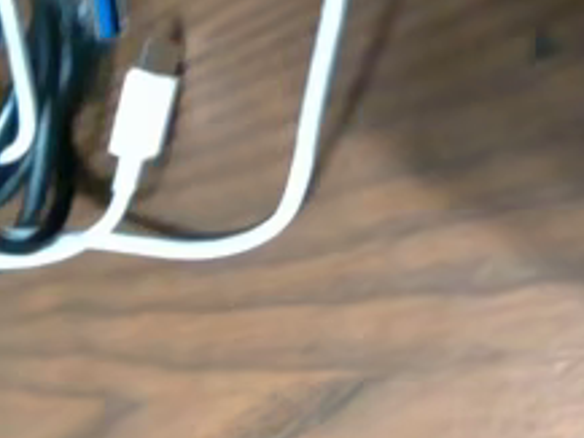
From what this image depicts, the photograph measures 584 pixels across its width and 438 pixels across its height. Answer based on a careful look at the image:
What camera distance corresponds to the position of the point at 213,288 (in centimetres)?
17.8

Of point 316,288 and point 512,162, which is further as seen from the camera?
point 316,288

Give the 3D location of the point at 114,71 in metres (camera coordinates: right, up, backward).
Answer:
(-0.038, 0.032, -0.191)

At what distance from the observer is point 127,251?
195 millimetres

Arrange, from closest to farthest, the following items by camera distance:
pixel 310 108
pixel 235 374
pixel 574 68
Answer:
pixel 574 68 → pixel 310 108 → pixel 235 374

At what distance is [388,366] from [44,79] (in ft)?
0.32

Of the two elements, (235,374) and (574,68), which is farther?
(235,374)

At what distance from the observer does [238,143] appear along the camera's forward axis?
6.48 inches

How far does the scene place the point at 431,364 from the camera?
5.46 inches

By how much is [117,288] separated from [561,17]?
0.13 m

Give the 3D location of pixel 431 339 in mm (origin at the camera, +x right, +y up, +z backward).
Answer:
(22, -19, -138)

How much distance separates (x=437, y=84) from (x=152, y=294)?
3.63 inches

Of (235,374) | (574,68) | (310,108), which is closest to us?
(574,68)

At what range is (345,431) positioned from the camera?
0.16 metres

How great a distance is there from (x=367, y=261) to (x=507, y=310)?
1.08 inches

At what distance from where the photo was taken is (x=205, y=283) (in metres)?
0.18

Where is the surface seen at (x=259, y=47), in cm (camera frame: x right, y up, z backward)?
(-0.5, 3.1, -15.6)

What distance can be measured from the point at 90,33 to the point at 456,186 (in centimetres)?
9.5

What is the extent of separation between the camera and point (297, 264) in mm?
158

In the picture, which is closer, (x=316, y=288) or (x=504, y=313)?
(x=504, y=313)

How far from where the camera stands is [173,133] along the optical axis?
0.18m

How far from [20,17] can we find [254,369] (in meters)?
0.09

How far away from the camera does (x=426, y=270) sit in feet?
0.45
